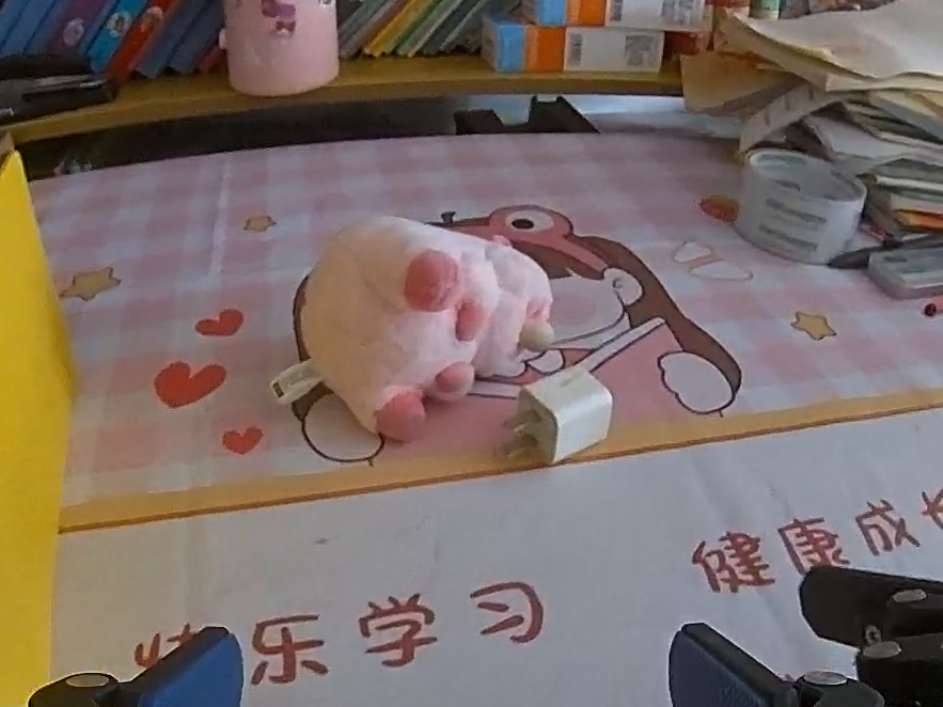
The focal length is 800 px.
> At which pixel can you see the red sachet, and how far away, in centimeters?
Not visible.
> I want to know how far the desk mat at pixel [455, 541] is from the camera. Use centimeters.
About 28 centimeters.
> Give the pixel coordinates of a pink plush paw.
[433, 279]
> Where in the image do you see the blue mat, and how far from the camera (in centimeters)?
No blue mat visible.
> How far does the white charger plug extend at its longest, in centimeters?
About 5 centimeters.
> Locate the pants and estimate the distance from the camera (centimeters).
No pants in view.
